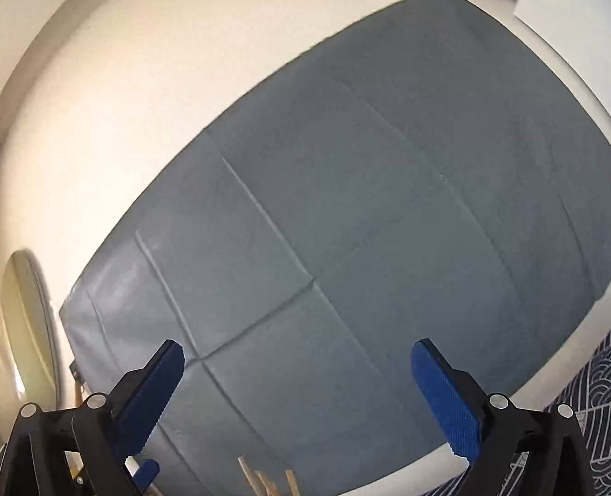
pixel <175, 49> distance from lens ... 46.1 cm.
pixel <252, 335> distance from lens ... 35.8 cm.
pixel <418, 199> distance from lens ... 32.7 cm.
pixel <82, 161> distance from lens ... 49.9 cm.
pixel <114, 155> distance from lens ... 46.7 cm.
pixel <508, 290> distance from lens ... 28.9 cm.
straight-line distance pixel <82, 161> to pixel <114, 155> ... 14.5 cm.
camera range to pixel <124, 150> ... 45.9 cm.
